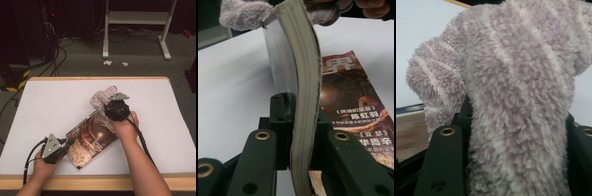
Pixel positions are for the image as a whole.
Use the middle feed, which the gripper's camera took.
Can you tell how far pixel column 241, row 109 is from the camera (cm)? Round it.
I'd say 22 centimeters.
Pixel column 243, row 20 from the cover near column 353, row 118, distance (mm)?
Close to 181 millimeters.
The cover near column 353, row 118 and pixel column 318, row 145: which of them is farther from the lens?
Looks like the cover near column 353, row 118.
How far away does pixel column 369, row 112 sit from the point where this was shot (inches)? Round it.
Roughly 8 inches from the viewpoint.
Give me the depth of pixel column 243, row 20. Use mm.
It's roughly 226 millimeters from the lens.
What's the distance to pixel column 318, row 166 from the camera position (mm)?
Estimated at 83 millimeters.
